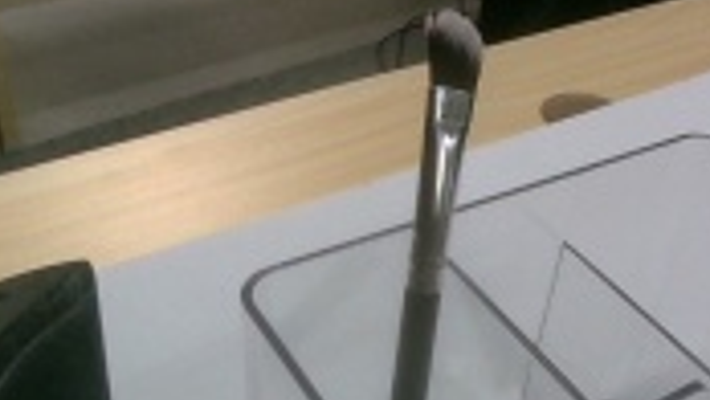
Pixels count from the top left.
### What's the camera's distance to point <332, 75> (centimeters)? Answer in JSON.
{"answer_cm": 181.8}

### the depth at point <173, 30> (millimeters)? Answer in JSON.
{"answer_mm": 1764}

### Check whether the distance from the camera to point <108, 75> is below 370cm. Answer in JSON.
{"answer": true}

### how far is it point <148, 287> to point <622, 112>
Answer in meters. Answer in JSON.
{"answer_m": 0.241}

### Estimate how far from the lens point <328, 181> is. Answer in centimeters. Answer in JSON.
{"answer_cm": 39.7}

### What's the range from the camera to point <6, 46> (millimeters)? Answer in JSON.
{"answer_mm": 1609}

